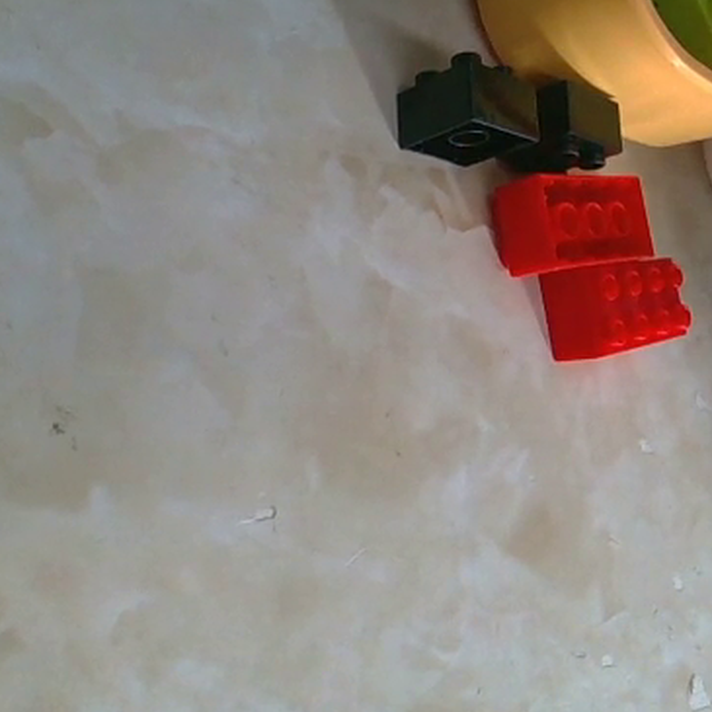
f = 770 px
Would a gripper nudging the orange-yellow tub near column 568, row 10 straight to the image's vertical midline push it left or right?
Left.
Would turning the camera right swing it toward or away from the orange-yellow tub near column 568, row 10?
Toward.
